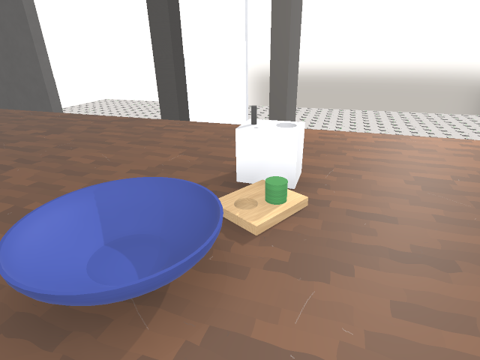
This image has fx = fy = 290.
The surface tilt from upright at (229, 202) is 90 deg.
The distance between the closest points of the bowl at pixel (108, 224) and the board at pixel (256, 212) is 2.8 cm.
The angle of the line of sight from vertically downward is 66 deg.
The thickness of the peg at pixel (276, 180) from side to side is 2.2 cm.
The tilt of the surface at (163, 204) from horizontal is 37 deg.
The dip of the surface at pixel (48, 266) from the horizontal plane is 33 deg.
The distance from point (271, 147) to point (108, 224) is 18.3 cm.
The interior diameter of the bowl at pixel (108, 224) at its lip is 14.4 cm.
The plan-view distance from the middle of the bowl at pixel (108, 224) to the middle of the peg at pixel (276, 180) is 14.4 cm.
